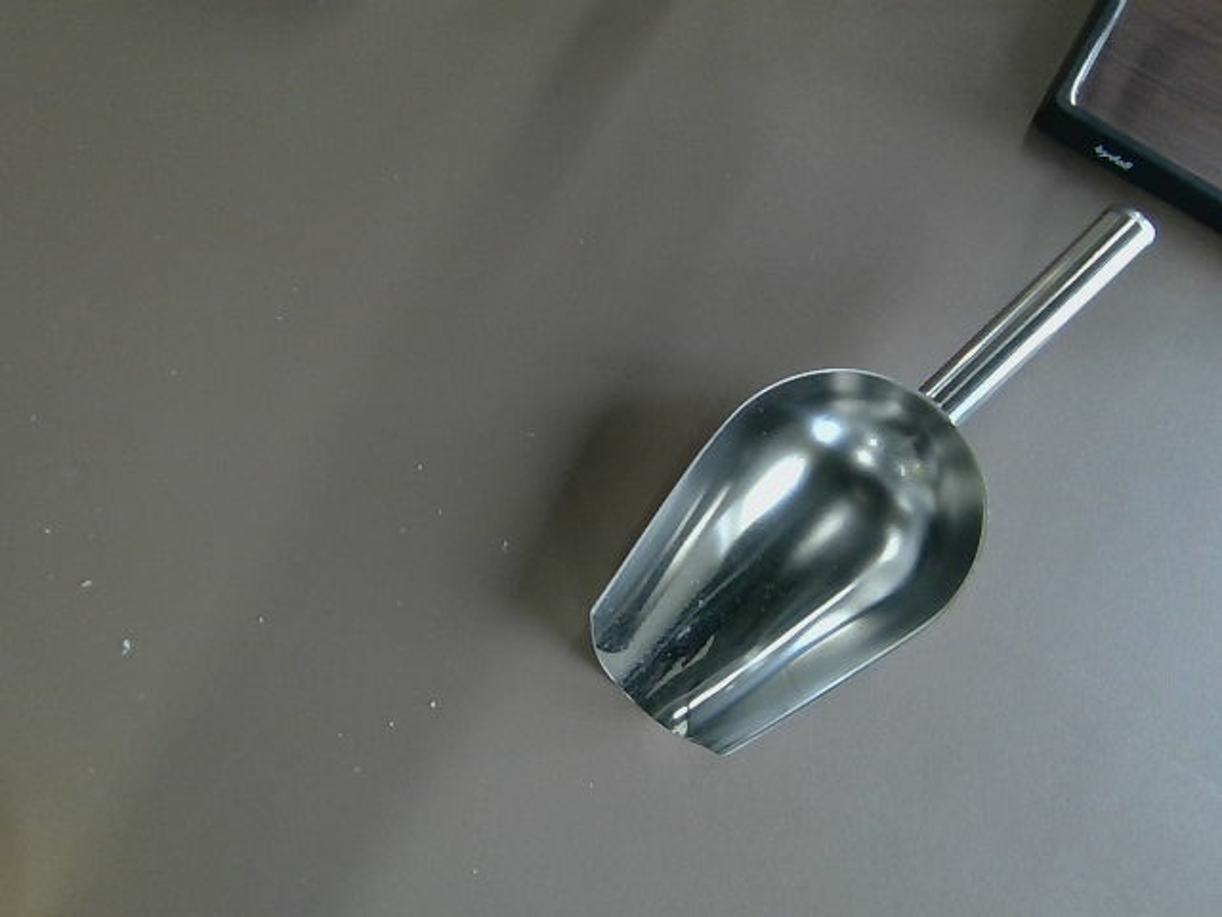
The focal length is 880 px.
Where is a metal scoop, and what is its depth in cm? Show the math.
Position in the image: (816, 533)
Edge pixels: (796, 377), (979, 539)
Span in pixels = √((979 - 796)² + (539 - 377)²) = 244 px
Actual span ≈ 8.1 cm
Distance from the camera = focal length · actual span / span in pixels = 880 · 8.1 / 244 = 29.2 cm
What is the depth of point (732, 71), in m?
0.352
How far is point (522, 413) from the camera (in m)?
0.335
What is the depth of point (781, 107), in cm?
35.1
